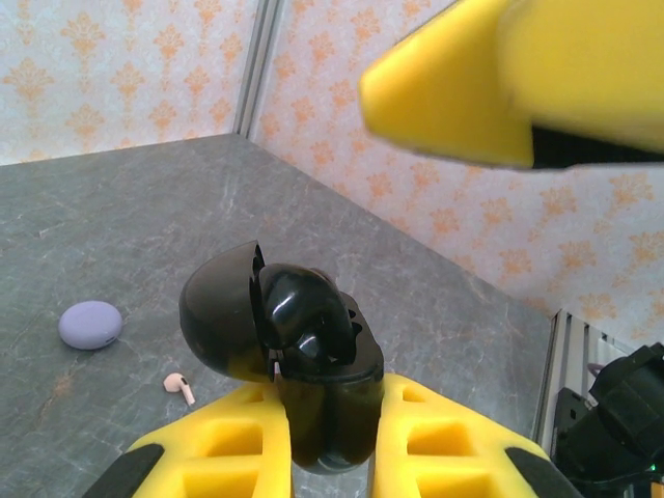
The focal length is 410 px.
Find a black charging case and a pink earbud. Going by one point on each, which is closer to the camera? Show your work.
Black charging case: at (311, 363), depth ≈ 7.3 cm
Pink earbud: at (180, 387), depth ≈ 34.6 cm
Depths: 7.3 < 34.6
Answer: black charging case
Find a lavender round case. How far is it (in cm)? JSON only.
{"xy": [90, 324], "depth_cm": 35.4}
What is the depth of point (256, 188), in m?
0.69
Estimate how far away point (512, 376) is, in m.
0.51
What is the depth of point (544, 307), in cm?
70.5
